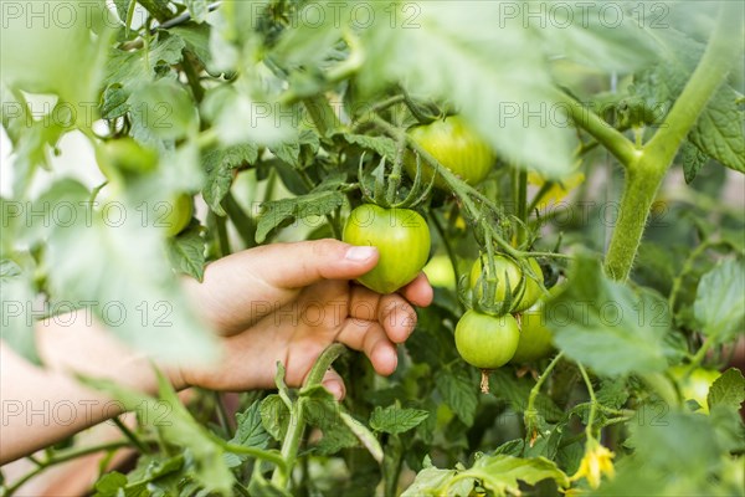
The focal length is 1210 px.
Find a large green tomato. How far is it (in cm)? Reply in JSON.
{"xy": [390, 244], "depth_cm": 55.9}
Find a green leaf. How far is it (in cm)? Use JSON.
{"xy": [119, 275], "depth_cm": 38.6}
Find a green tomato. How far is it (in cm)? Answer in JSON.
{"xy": [451, 150], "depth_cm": 57.1}
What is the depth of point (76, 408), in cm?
62.7
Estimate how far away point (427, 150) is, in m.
0.576
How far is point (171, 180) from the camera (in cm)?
39.1
